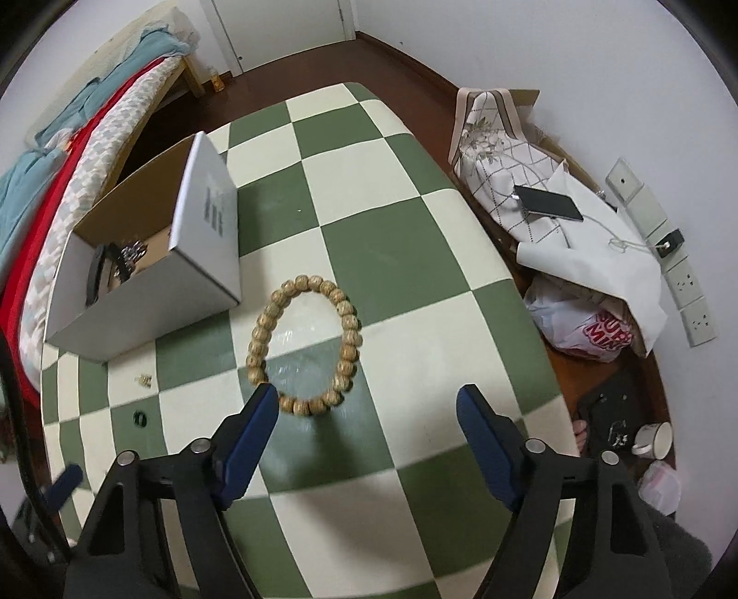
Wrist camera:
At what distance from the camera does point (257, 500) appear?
About 13.4 centimeters.
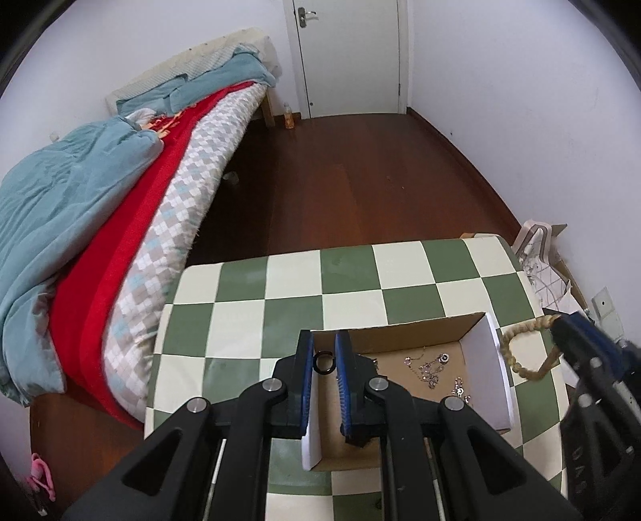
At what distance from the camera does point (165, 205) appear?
About 46.1 centimeters.
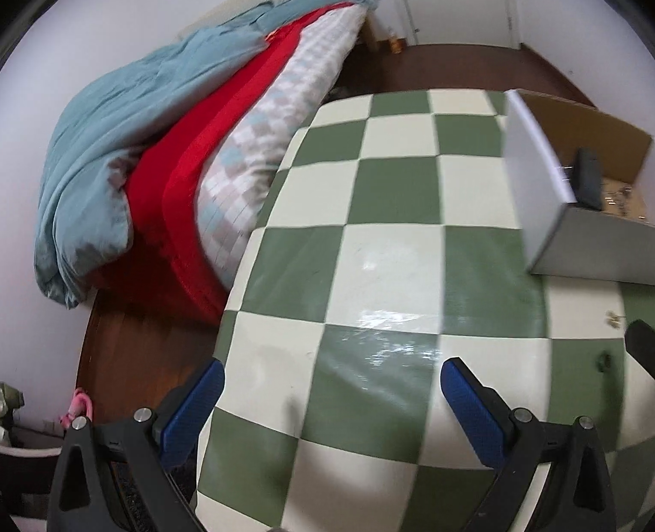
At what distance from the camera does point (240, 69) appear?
About 49.9 centimeters.
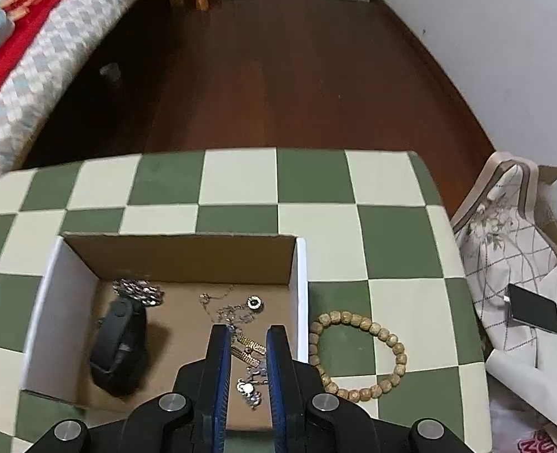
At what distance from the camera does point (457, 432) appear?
About 21.1 centimeters.
